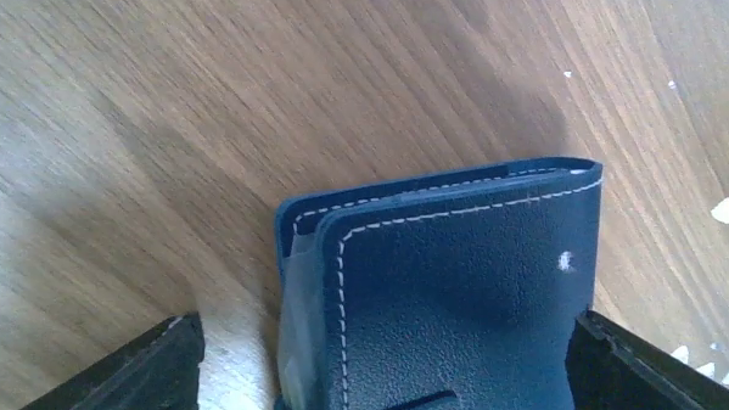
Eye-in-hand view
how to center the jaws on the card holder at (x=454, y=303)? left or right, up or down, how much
1.4 cm to the right, 1.0 cm up
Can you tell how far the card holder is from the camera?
About 9.2 cm
